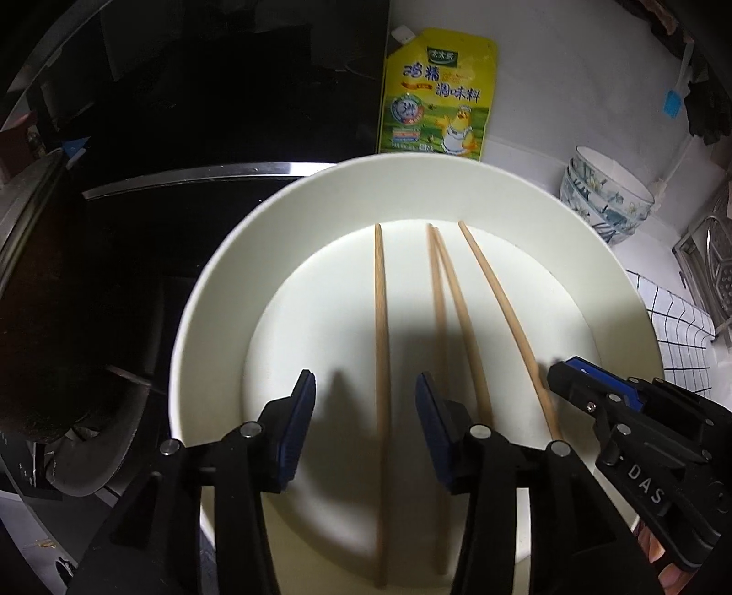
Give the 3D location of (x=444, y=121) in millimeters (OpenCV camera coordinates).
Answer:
(89, -207, 256)

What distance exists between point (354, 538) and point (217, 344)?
124mm

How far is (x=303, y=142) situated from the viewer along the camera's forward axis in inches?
9.84

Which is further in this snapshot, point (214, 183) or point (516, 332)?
point (214, 183)

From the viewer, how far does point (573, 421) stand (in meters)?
0.143

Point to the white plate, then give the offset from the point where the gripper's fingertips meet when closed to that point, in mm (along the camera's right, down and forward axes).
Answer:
(220, 293), offset (-72, -41, -5)

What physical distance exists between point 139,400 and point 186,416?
2.43 inches

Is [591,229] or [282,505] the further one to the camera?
[591,229]

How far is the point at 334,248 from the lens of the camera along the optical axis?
0.643ft

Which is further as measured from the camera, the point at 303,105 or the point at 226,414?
the point at 303,105

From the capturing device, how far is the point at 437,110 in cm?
24.8

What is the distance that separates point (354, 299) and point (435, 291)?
54 millimetres

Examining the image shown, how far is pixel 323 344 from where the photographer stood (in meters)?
0.163

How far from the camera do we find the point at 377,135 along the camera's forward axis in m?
0.240

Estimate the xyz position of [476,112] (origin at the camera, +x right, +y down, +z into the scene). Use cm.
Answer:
(12.6, -22.1, 24.4)

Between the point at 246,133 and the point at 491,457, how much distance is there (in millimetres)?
329

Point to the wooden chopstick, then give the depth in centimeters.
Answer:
(381, 366), 15.8 centimeters

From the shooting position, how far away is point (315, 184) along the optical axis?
155 millimetres

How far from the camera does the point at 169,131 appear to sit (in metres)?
0.224
